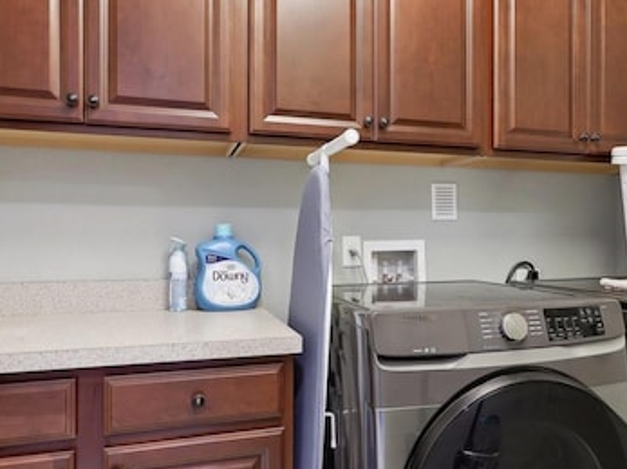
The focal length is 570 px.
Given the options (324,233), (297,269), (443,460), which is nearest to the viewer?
(443,460)

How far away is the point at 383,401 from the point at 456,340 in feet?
0.74

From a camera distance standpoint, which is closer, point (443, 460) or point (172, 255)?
point (443, 460)

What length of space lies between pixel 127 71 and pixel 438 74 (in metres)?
0.96

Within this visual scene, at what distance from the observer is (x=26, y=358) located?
127 centimetres

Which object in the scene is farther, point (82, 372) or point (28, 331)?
point (28, 331)

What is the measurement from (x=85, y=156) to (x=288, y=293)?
833mm

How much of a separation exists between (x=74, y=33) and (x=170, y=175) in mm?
556

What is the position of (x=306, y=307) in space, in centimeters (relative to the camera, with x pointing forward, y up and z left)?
(164, -21, 2)

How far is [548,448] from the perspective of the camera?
1322 mm

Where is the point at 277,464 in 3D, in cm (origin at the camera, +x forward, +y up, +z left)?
(143, -57, 9)

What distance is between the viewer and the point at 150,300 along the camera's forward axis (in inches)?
77.3

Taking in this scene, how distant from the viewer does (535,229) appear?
2394mm

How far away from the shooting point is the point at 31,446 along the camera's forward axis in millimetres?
1298

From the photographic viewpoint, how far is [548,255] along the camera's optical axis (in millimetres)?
2406

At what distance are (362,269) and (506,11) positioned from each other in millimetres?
1054

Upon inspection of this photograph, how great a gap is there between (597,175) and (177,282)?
1.85 m

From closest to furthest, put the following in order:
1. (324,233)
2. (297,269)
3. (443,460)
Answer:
1. (443,460)
2. (324,233)
3. (297,269)

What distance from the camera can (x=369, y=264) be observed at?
2190 mm

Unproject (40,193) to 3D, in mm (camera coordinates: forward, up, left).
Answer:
(1915, 131, 875)

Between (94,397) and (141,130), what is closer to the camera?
(94,397)

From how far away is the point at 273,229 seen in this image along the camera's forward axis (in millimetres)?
2097

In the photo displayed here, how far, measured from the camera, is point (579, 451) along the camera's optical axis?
1336 mm
